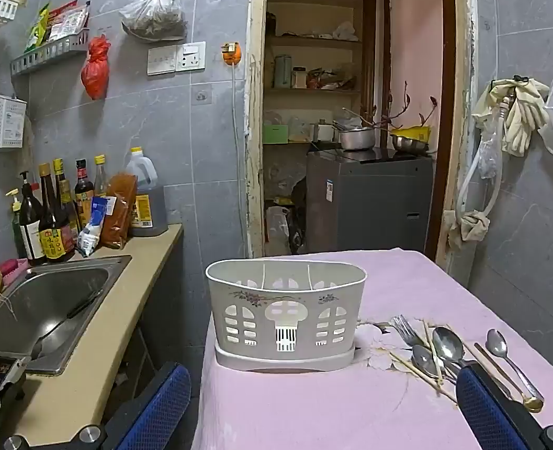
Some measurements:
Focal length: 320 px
Could you check which is nearer to the camera, the steel sink at <52, 307> or the spot at pixel <487, 290>?
Answer: the steel sink at <52, 307>
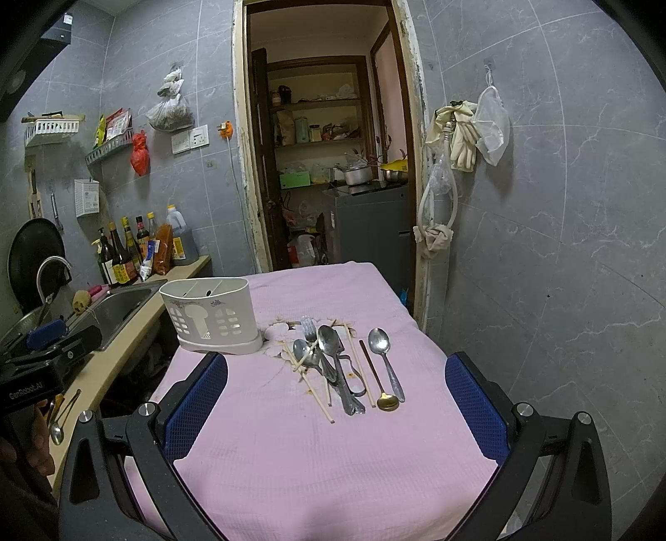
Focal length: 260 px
Could you check which is nearer to the camera, the white plastic utensil holder at <212, 317> or the gold-tipped spoon at <388, 402>?
Answer: the gold-tipped spoon
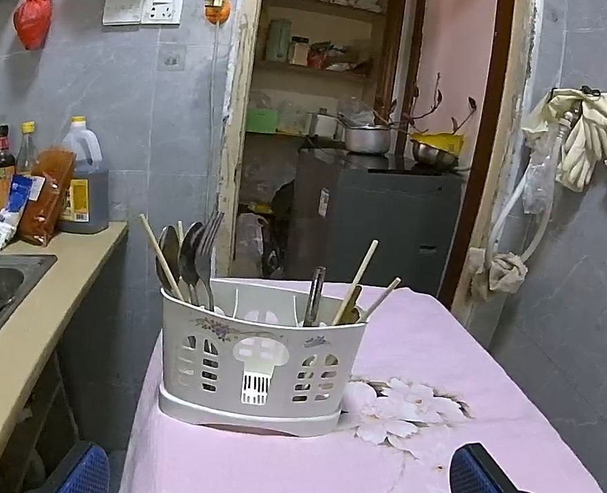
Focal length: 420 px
Could you check which is nearer to the camera, the chopstick at <164, 263> or the metal handle at <314, 296>?
Answer: the chopstick
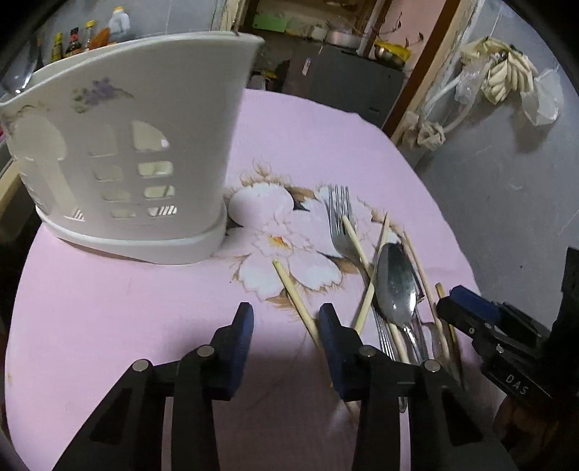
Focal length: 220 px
Could you check which is nearer to the camera, the fork at <342, 242> or the steel spoon at <394, 286>?
Answer: the steel spoon
